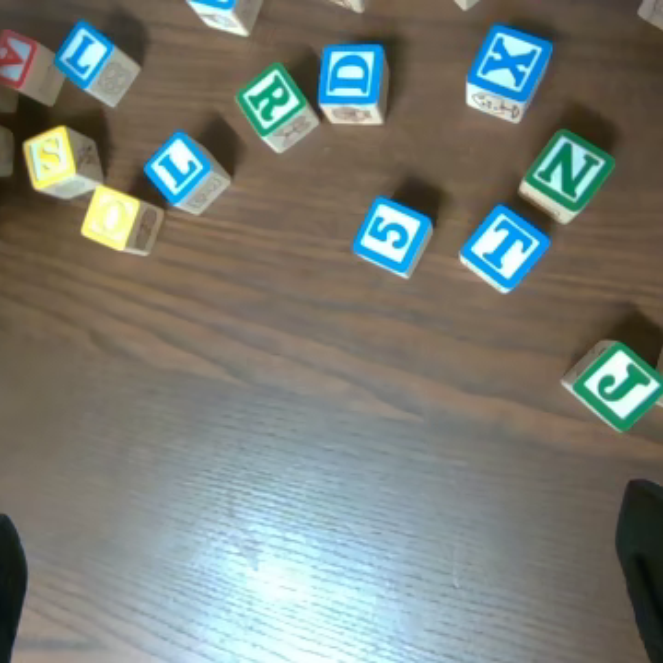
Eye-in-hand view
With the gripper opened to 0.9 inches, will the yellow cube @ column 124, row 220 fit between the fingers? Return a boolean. false
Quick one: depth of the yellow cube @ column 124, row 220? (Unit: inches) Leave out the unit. 13.0
